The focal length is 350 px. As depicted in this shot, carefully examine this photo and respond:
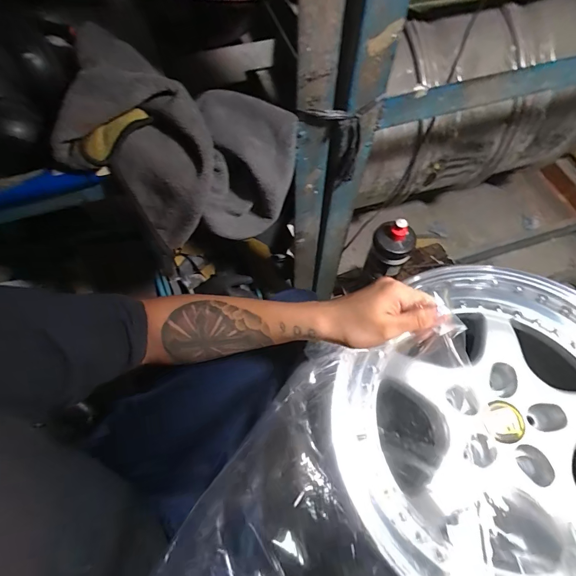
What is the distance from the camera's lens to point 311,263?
27.21 inches

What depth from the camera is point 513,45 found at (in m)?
0.76

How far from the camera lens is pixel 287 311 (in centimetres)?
39.9

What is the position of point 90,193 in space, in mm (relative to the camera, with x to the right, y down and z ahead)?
(-222, -106, 391)

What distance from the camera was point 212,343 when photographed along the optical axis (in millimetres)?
405

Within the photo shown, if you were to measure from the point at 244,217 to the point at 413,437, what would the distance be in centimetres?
36.7

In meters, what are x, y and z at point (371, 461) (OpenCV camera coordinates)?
(0.120, 0.250, 0.501)

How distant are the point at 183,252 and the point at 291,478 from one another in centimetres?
58.8

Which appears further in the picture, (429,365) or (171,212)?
(429,365)

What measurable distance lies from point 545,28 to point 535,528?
956mm

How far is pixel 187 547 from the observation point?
42.1 centimetres

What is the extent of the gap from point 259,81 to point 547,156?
88.4 cm

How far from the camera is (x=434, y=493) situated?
0.48 metres

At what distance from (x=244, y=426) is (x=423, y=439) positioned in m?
0.24

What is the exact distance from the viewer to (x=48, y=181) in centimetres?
35.9

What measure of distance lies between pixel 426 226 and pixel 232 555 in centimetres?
110.3

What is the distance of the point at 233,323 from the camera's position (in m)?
0.40

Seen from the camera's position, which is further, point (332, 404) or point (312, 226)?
point (312, 226)

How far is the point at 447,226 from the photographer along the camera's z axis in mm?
1245

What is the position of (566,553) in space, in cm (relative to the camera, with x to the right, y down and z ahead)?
(35.7, 33.9, 44.5)

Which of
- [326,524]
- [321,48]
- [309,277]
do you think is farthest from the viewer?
[309,277]

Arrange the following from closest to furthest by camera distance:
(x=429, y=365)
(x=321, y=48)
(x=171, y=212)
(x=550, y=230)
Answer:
(x=321, y=48) → (x=171, y=212) → (x=429, y=365) → (x=550, y=230)

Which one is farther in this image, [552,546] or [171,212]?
[552,546]
